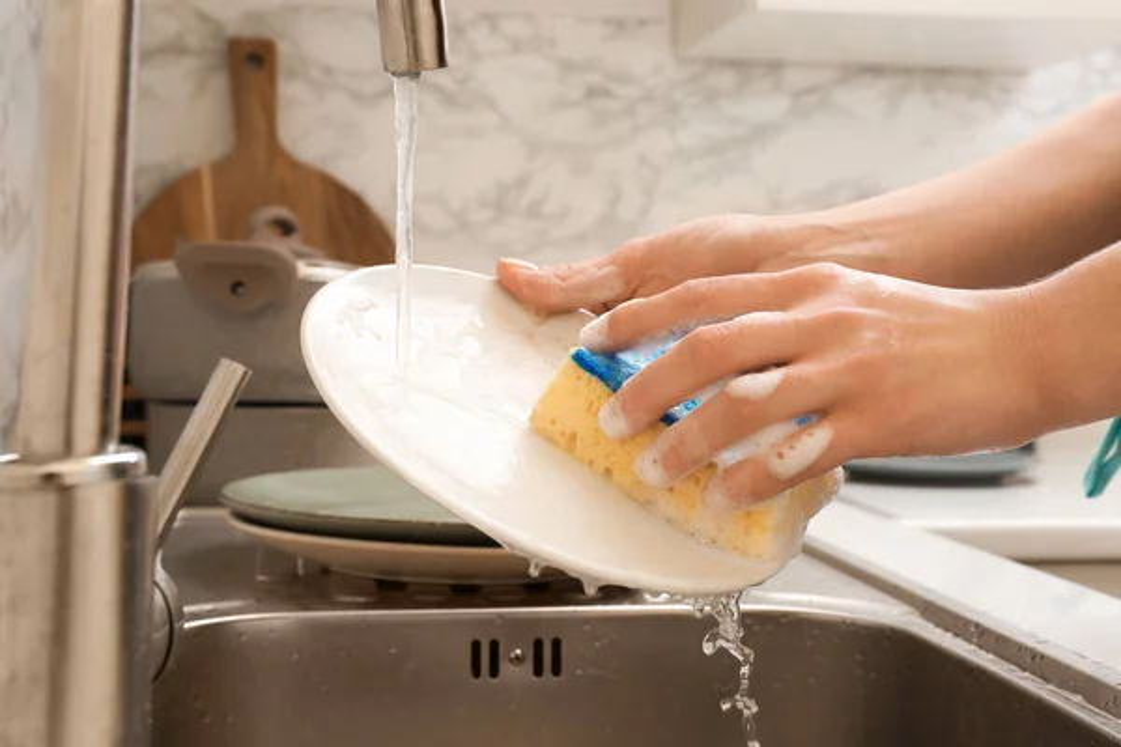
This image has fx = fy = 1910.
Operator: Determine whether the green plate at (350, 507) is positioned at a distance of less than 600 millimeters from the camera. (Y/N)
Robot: N
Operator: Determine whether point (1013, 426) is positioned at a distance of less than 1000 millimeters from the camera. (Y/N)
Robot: Y
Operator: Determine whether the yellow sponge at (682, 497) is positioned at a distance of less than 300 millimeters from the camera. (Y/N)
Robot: N
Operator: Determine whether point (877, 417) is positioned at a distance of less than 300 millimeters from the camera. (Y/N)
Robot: N
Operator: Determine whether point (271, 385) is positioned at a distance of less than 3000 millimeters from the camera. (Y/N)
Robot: Y
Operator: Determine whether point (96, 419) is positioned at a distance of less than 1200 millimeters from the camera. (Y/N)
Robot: Y
